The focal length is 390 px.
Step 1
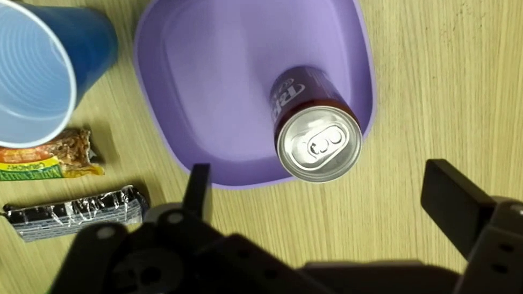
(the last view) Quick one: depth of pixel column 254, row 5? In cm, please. 31.9 cm
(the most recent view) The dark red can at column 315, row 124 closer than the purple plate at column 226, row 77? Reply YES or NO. YES
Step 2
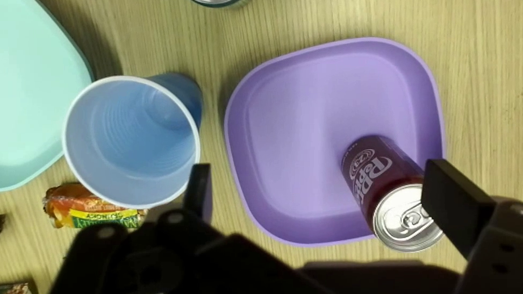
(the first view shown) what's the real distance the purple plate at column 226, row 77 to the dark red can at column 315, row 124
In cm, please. 13.0 cm
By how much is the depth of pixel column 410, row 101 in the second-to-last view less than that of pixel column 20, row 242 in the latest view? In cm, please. 6.1 cm
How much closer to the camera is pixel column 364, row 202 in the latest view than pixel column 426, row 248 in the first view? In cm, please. 12.1 cm
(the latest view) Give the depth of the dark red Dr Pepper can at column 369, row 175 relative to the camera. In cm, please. 30.6 cm
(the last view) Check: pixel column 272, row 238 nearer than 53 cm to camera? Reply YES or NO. YES
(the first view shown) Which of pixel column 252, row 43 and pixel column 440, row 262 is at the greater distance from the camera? pixel column 440, row 262
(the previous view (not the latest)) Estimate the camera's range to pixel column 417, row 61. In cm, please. 33.8 cm
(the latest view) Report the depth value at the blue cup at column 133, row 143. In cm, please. 32.1 cm
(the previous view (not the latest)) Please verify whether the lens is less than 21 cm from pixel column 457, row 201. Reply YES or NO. YES
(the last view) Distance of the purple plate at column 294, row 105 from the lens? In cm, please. 36.4 cm
